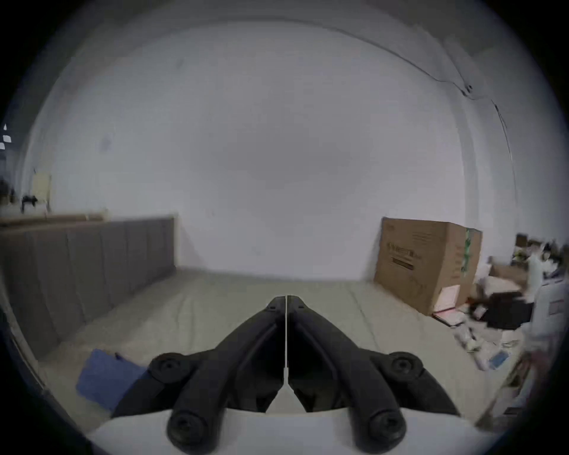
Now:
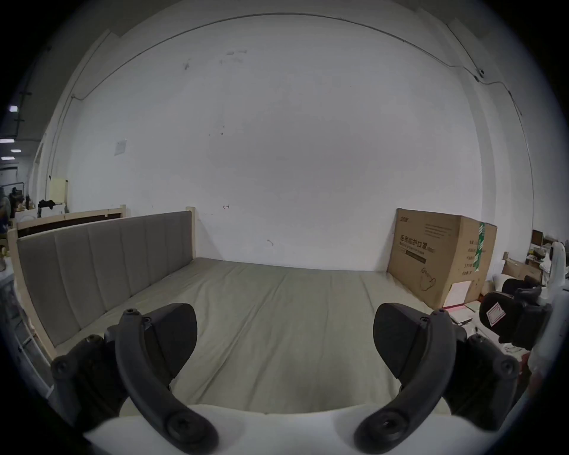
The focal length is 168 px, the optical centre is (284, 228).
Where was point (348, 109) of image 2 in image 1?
[337, 119]
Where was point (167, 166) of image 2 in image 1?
[152, 169]
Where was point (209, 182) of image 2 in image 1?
[193, 188]
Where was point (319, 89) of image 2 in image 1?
[309, 99]
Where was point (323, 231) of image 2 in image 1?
[310, 240]
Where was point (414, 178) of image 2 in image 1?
[399, 188]
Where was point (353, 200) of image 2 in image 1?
[340, 210]
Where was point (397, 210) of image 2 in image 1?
[383, 219]
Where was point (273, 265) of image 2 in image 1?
[259, 276]
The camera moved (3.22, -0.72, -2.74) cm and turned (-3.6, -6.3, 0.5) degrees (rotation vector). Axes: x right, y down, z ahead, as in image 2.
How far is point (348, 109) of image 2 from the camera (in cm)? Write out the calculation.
Match in image 1: (337, 119)
Lens distortion: too large to triangulate
Depth ≈ 99.3 cm
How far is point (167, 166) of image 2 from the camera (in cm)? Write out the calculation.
Match in image 1: (152, 169)
Lens distortion: too large to triangulate
Depth ≈ 110.0 cm
